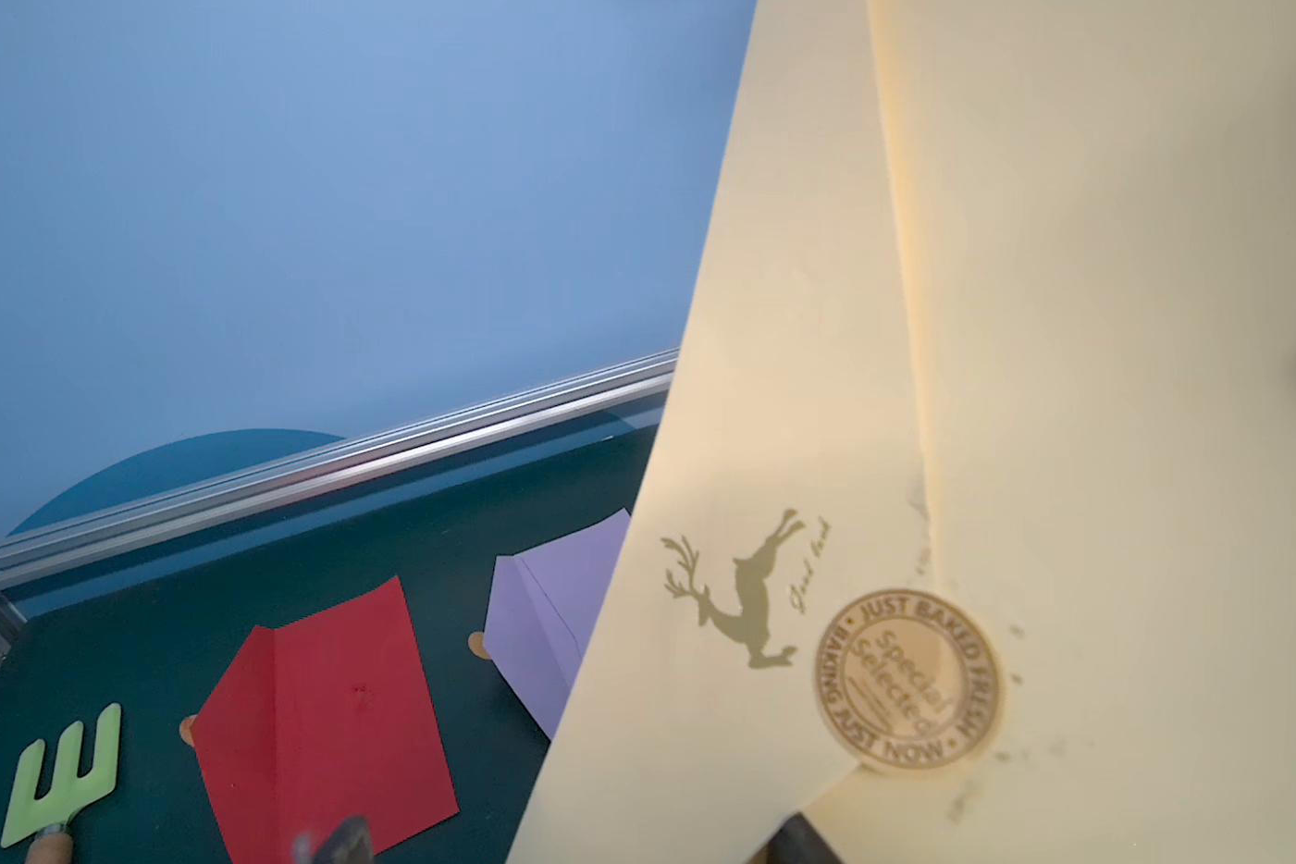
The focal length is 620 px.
Judging by the image, how wide do you think the round gold seal is?
(a) 1 cm
(b) 3 cm
(b)
depth from camera for the round gold seal
(a) 10 cm
(b) 23 cm
(c) 15 cm
(a)
